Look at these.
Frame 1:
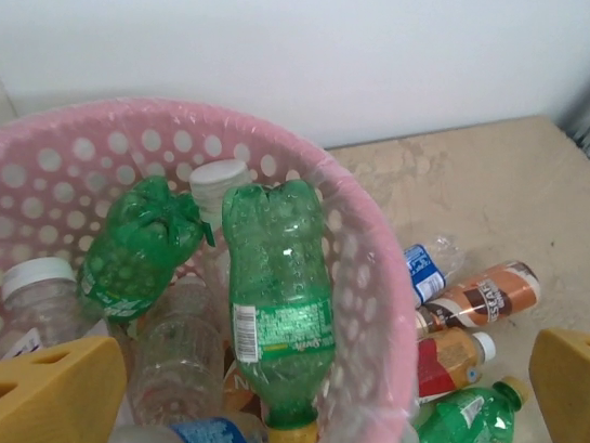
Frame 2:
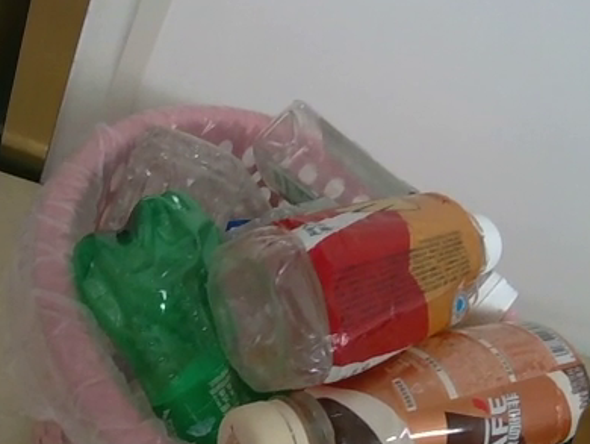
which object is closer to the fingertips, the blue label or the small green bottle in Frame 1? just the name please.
The blue label.
